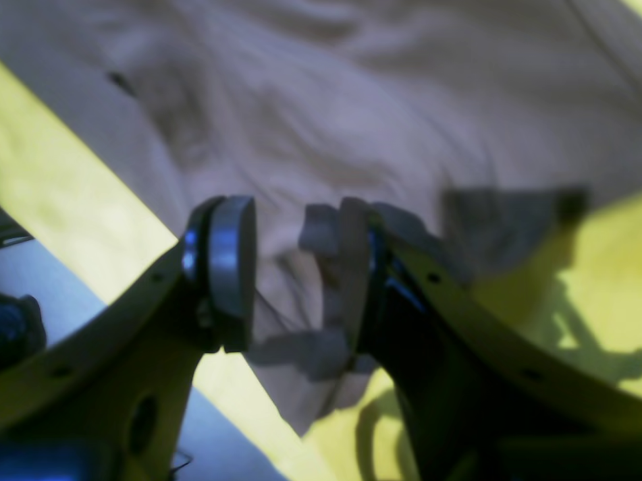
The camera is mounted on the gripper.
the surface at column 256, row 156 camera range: 18.3 centimetres
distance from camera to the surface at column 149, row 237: 21.2 centimetres
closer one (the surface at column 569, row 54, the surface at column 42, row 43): the surface at column 569, row 54
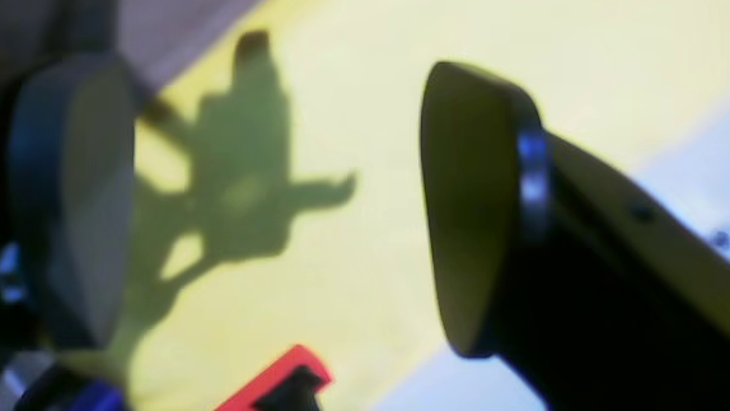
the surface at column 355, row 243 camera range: 28.8 centimetres
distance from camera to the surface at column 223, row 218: 25.2 centimetres
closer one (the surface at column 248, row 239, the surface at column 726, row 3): the surface at column 248, row 239
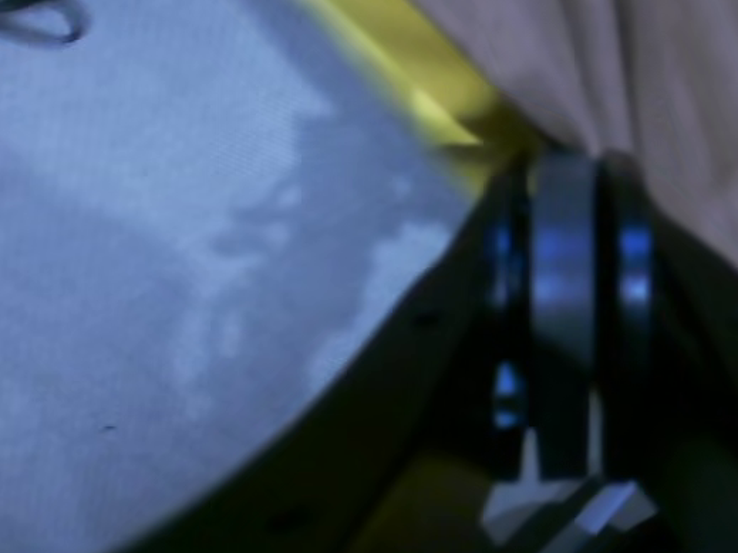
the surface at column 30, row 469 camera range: 21.0 centimetres
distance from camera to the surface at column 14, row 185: 17.3 centimetres
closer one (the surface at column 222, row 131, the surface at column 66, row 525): the surface at column 222, row 131
